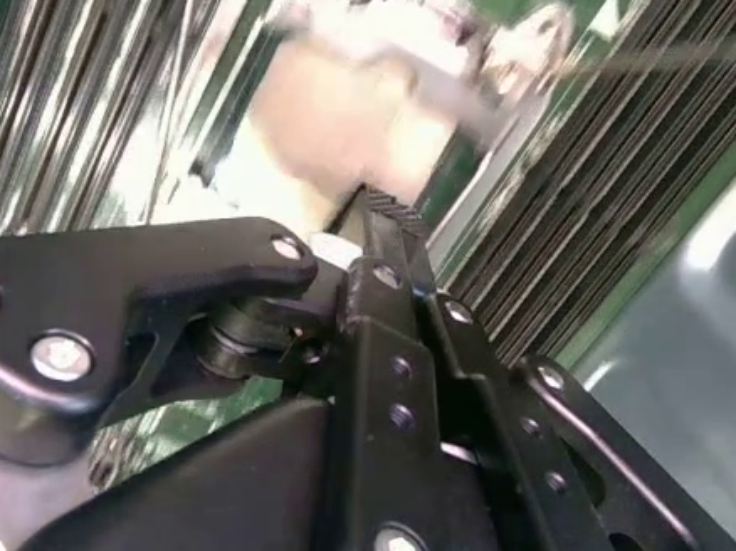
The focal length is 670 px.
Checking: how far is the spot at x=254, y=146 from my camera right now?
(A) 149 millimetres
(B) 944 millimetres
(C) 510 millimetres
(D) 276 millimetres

(A) 149 millimetres

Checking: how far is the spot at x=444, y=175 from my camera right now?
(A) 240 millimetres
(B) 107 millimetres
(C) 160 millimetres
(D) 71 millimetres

(C) 160 millimetres

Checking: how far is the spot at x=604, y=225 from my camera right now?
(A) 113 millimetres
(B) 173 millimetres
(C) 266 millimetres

(B) 173 millimetres

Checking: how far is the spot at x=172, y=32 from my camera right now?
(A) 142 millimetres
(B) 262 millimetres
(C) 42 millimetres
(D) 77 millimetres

(A) 142 millimetres

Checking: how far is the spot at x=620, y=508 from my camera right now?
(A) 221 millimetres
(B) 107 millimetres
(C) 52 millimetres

(B) 107 millimetres

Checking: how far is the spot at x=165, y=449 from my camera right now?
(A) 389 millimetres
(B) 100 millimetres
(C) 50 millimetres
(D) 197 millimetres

(D) 197 millimetres

